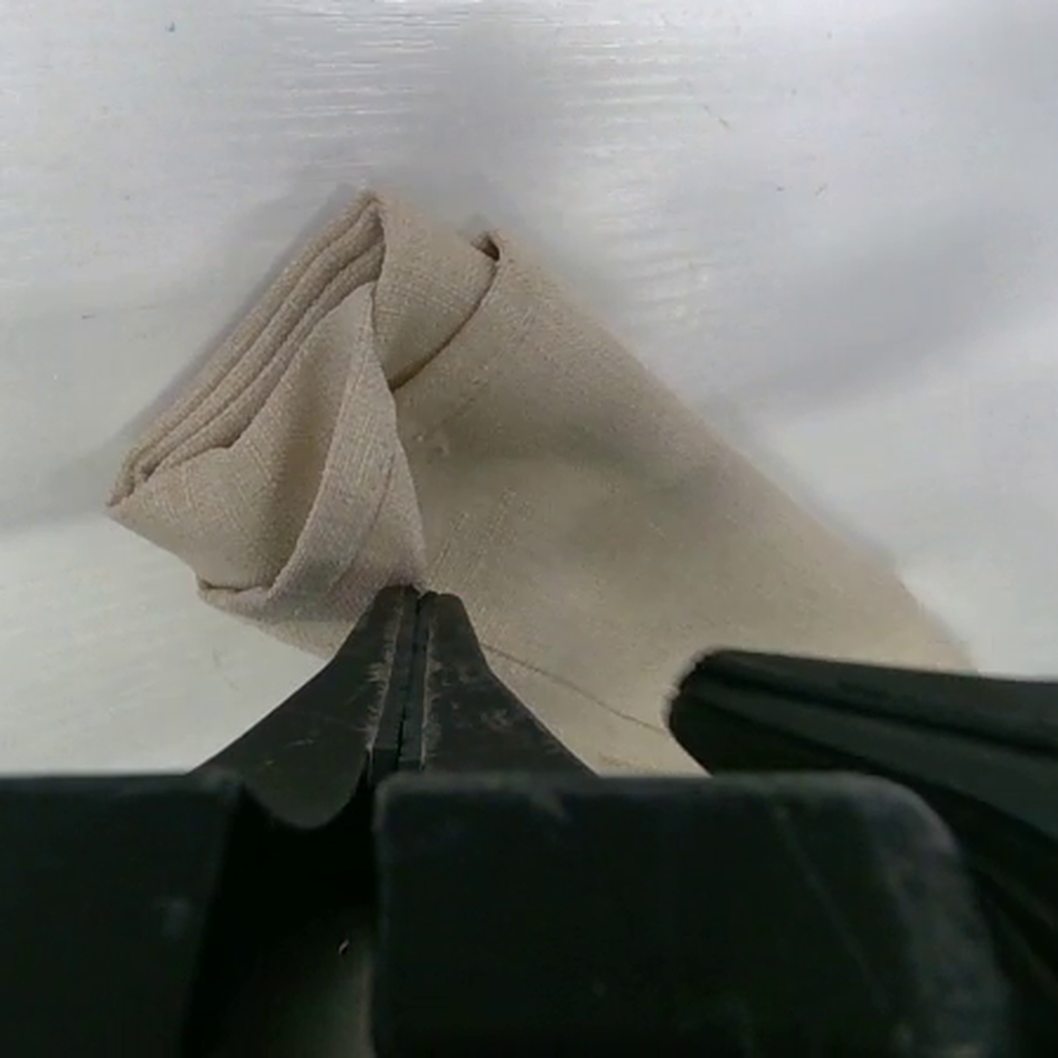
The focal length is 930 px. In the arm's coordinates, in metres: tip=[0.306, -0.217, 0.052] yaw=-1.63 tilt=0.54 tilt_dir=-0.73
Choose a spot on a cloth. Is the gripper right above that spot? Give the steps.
Cloth: pixel (415, 415)
Spot straight below the gripper: (354, 499)
Offset right in the image ≈ 0.010 m
Offset up in the image ≈ 0.021 m
Image right, in the arm's axes = (cos(yaw), sin(yaw)) = (cos(-1.63), sin(-1.63)) = (-0.059, -0.998)
Image up, in the arm's axes = (-sin(yaw), cos(yaw)) = (0.998, -0.059)
Move = offset right * image right + offset up * image up = 0.010 * (-0.059, -0.998) + 0.021 * (0.998, -0.059) = (0.020, -0.011) m
New position = tip + move = (0.306, -0.217) + (0.020, -0.011) = (0.326, -0.228) m
Distance to move = sqrt(0.020^2 + (-0.011)^2) = 0.023 m
Lined up (within 0.02 m)? 0.023 >= 0.02, so no
